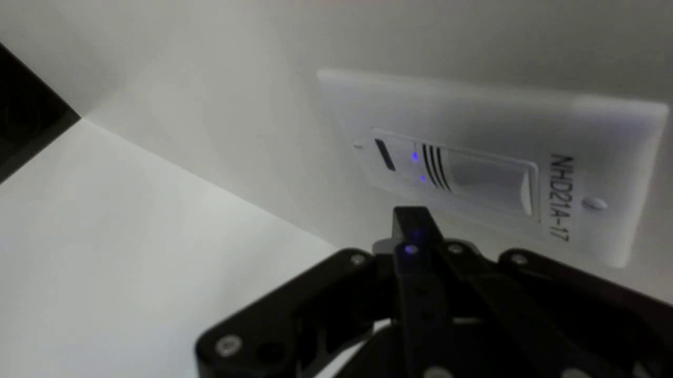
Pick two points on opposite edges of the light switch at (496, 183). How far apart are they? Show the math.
Real span: about 2.9 cm
Edge pixels: (451, 177), (530, 189)
Span in pixels = sqrt((530 - 451)^2 + (189 - 177)^2) = 80 px
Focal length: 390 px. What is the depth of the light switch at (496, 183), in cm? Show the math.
Depth = focal length * real span / span in pixels = 390 * 2.9 / 80 = 14.1 cm
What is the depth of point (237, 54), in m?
0.19
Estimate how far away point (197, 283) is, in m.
0.38
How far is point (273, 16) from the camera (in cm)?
15.4
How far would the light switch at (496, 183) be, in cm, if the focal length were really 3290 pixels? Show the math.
Depth = focal length * real span / span in pixels = 3290 * 2.9 / 80 = 119.3 cm
